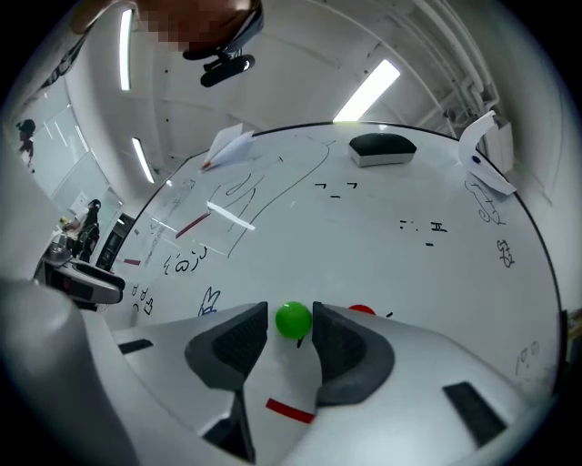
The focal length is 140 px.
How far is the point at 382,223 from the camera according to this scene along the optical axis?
137 millimetres

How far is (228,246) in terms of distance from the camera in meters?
0.167

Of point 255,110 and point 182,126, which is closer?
point 255,110

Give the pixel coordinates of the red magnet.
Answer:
(361, 308)

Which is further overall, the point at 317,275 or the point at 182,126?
the point at 182,126

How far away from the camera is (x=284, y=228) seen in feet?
0.533

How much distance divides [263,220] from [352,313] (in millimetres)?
143

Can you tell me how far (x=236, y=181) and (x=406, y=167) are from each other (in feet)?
1.037

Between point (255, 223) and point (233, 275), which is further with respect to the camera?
point (255, 223)

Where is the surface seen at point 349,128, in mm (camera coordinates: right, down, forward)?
(162, -291, 305)

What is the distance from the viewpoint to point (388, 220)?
0.137m

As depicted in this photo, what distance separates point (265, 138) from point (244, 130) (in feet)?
8.158

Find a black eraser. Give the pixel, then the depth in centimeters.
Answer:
(383, 148), 17.5 centimeters

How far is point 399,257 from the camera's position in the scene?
11.3 cm

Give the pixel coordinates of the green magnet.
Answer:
(294, 321)

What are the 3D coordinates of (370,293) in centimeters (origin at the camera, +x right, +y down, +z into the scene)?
(6.9, 5.1, 10.4)

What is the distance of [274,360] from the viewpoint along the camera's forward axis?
0.090 metres

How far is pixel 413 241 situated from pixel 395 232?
2.2cm

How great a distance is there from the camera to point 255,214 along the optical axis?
0.187 metres

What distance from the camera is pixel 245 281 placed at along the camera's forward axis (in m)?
0.136
